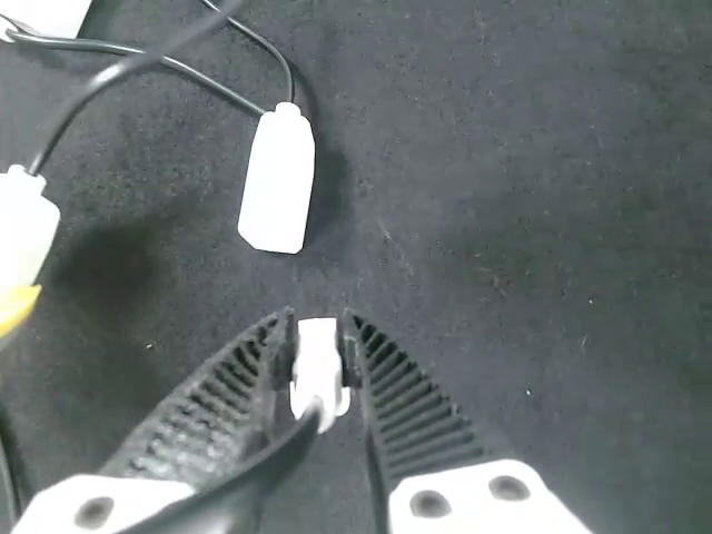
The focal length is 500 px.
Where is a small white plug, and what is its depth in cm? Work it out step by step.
Location: (316, 379)
Endpoints: (293, 375), (342, 375)
Size in pixels = 342 - 293 = 49 px
True size ≈ 1.1 cm
Distance = focal length × true size / size in pixels = 500 × 1.1 / 49 = 11.2 cm
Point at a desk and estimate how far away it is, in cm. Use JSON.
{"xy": [534, 168], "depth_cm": 19.8}
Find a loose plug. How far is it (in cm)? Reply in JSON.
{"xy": [278, 191], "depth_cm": 19.3}
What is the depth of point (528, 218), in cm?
19.6
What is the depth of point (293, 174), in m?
0.194
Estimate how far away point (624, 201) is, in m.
0.192
